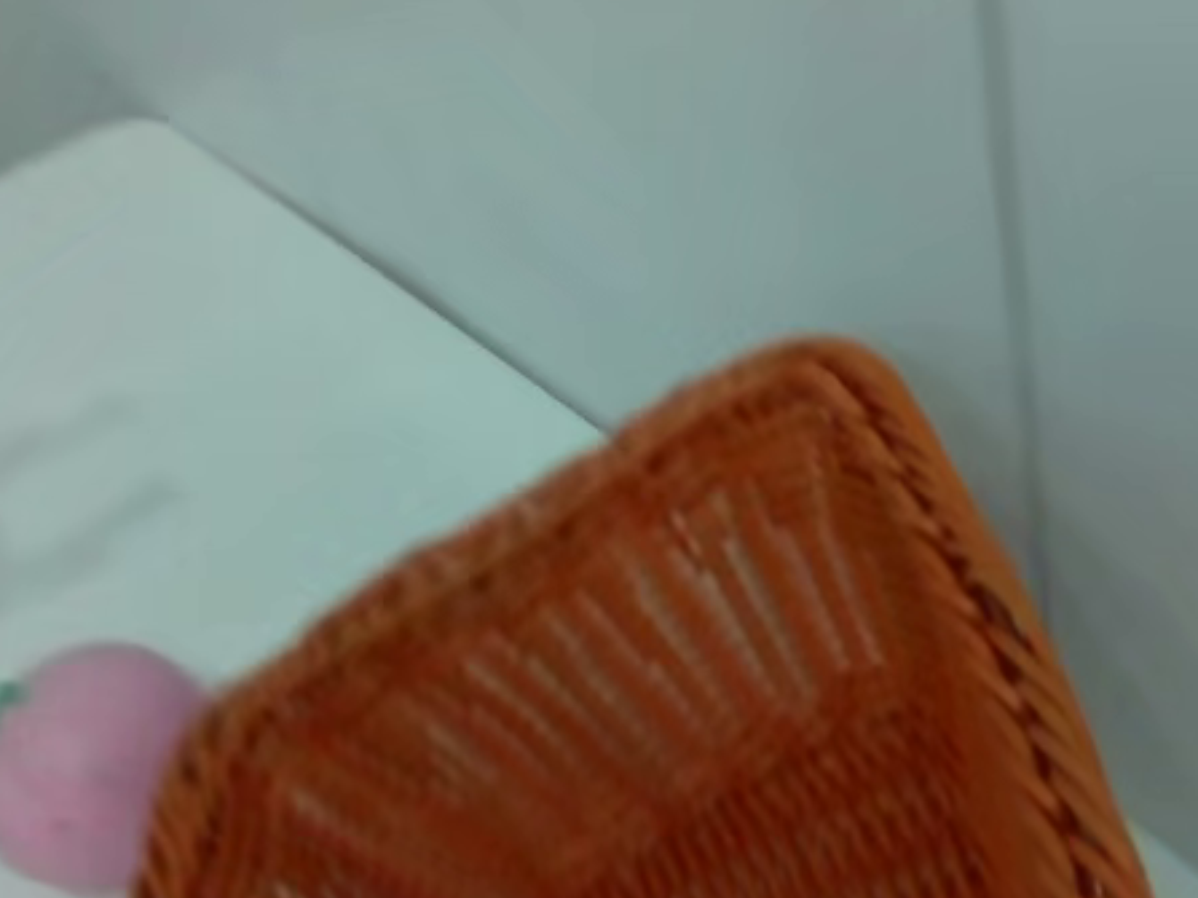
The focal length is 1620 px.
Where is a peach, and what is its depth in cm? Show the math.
Position in the image: (76, 765)
Edges: (24, 876), (119, 643)
Size in the image = sqrt((119 - 24)^2 + (876 - 643)^2) = 252 px
Actual size ≈ 6.7 cm
Depth = focal length * actual size / size in the image = 1620 * 6.7 / 252 = 43.1 cm
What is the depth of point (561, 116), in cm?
45.2
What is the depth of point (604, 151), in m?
0.44
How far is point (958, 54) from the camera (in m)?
0.31
